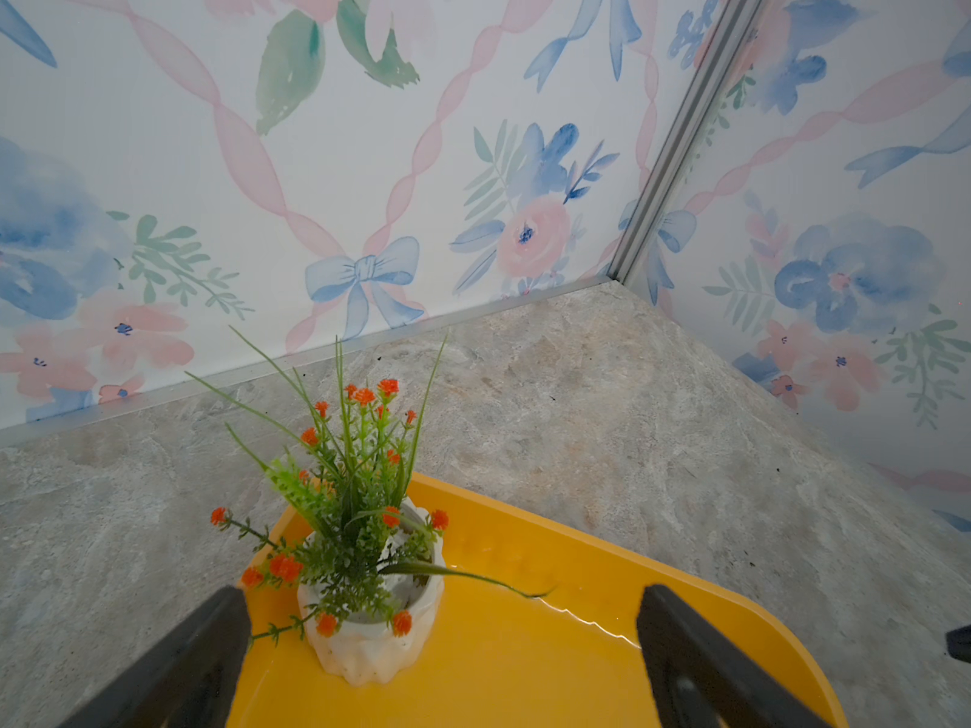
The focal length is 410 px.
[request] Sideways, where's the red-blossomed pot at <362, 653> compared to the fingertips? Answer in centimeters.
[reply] 4.6 cm to the left
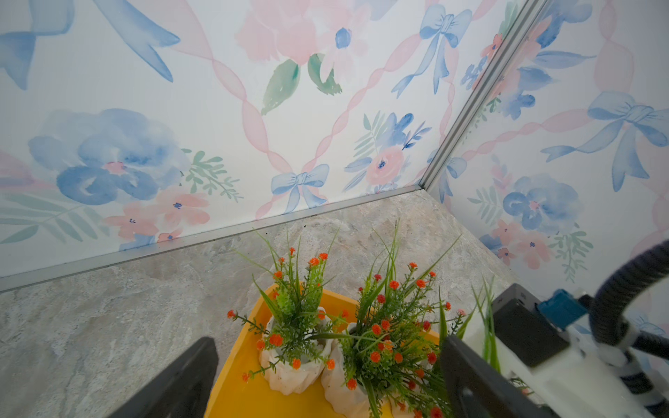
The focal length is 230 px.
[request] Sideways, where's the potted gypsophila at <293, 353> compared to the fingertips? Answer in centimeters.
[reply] 3.6 cm to the left
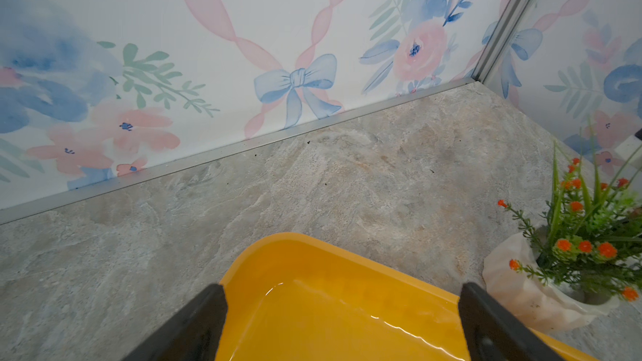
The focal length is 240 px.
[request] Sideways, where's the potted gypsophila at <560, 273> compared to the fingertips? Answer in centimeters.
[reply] 18.8 cm to the right
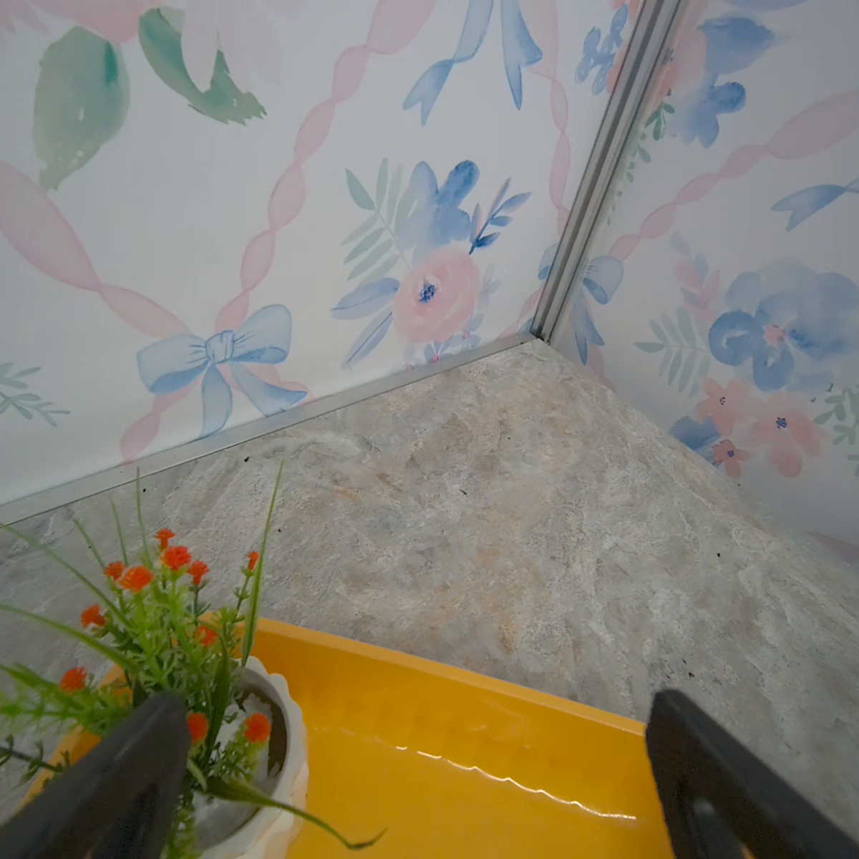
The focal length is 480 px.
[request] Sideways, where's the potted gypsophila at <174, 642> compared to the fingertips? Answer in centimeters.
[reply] 9.6 cm to the left
